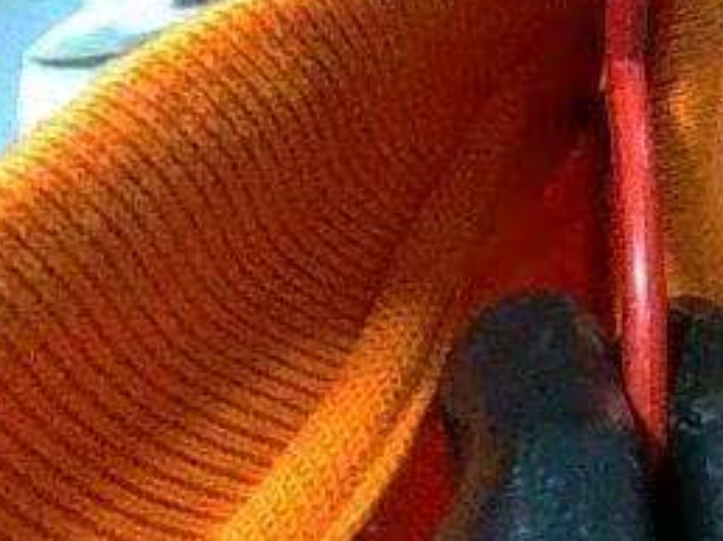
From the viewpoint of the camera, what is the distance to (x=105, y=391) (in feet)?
0.292

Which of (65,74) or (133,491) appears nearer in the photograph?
(133,491)

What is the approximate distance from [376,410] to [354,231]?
0.054ft

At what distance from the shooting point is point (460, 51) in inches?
3.92

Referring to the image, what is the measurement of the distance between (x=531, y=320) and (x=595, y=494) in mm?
23

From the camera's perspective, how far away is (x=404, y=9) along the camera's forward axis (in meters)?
0.090

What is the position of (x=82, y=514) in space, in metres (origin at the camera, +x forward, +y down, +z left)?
(0.090, 0.019, 0.021)

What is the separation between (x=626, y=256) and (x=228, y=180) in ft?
0.104

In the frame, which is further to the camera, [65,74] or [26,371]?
[65,74]

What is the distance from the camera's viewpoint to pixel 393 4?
0.292ft

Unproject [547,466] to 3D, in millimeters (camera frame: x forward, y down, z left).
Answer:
(66, 12, -11)

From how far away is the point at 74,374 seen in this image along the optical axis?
0.286 ft

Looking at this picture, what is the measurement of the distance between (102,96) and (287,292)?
2.4 centimetres

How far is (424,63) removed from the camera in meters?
0.096

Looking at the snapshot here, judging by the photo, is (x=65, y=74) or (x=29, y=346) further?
(x=65, y=74)

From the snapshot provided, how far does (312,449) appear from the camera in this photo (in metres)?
0.101

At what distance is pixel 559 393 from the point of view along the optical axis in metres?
0.074

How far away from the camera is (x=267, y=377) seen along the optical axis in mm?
100

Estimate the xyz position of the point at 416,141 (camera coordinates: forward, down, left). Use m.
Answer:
(0.102, -0.012, -0.005)

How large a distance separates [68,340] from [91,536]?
0.64 inches

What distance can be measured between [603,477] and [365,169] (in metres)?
0.041
